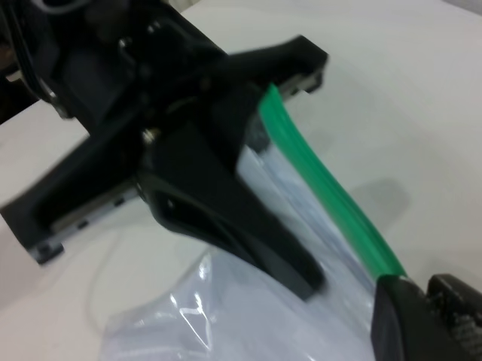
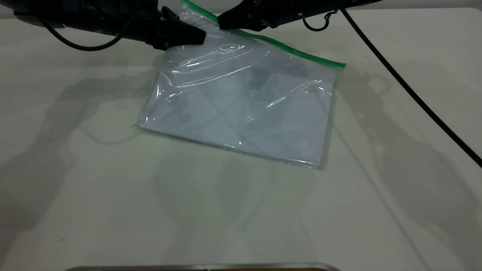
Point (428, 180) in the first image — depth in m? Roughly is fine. 0.28
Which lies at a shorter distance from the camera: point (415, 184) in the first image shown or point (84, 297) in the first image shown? point (415, 184) in the first image shown
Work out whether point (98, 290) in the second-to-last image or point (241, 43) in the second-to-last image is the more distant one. point (241, 43) in the second-to-last image
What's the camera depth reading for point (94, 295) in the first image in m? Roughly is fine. 0.33
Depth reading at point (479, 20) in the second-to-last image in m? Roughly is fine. 0.36
